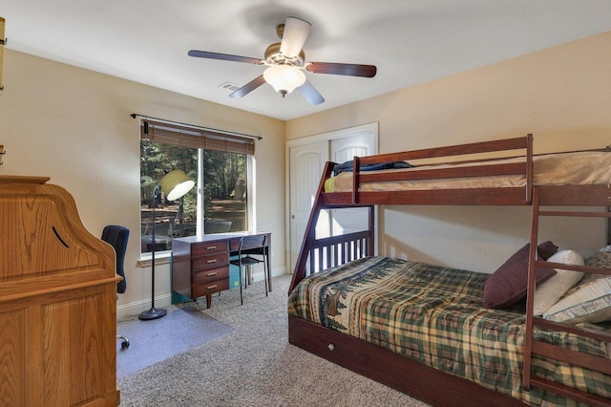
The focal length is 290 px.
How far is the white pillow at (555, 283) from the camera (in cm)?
165.7
